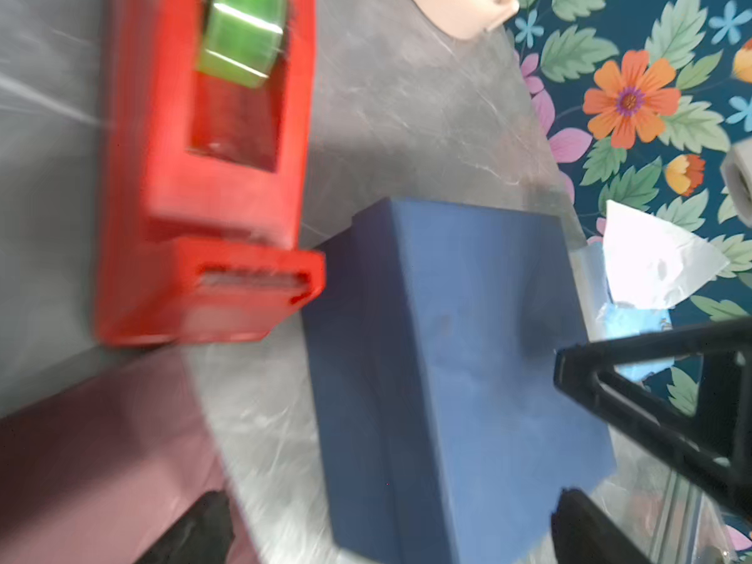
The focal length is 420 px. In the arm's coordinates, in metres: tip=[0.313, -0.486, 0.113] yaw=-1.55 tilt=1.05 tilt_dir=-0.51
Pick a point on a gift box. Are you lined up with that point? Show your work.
Gift box: at (444, 363)
Where the gripper would land if it went straight down: (225, 491)
Offset right in the picture ≈ 0.042 m
Offset up in the picture ≈ 0.040 m
Picture right, in the arm's axes = (cos(yaw), sin(yaw)) = (cos(-1.55), sin(-1.55)) = (0.021, -1.000)
Picture up, in the arm's axes = (-sin(yaw), cos(yaw)) = (1.000, 0.021)
Move = offset right * picture right + offset up * picture up = 0.042 * (0.021, -1.000) + 0.040 * (1.000, 0.021) = (0.041, -0.041) m
New position = tip + move = (0.313, -0.486) + (0.041, -0.041) = (0.354, -0.527) m
Distance to move = sqrt(0.041^2 + (-0.041)^2) = 0.058 m
Lined up (within 0.02 m)? 0.058 >= 0.02, so no
